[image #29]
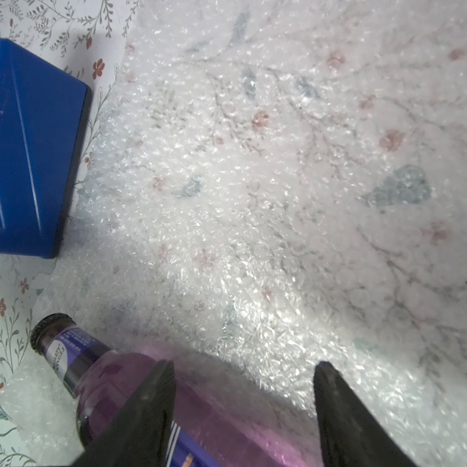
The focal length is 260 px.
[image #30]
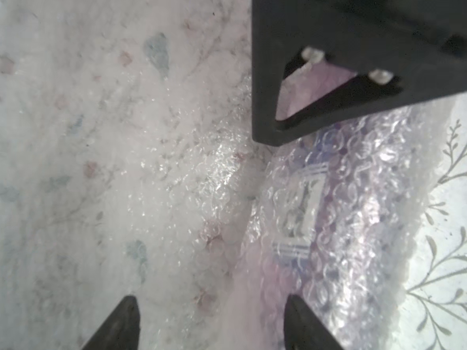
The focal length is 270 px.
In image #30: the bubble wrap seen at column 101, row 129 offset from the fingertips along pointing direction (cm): 10.8
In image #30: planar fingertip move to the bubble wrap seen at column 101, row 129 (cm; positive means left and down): +7.9, -2.2
